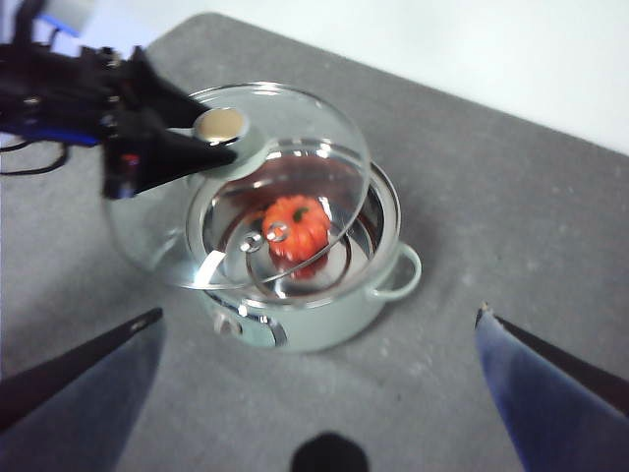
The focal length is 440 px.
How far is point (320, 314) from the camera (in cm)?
43.6
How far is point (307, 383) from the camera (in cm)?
51.2
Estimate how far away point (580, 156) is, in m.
0.695
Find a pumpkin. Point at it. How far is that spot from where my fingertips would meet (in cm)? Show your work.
Where the fingertips would meet: at (321, 320), depth ≈ 13.4 cm
Pumpkin: at (295, 228), depth ≈ 50.7 cm
Forward = object depth − fingertip depth = 50.7 − 13.4 = 37.3 cm
Right of the fingertips ≈ -3.1 cm
Down from the fingertips ≈ -3.3 cm
Distance = √(forward² + right² + down²) = √(37.3² + (-3.1)² + (-3.3)²) = 37.6 cm
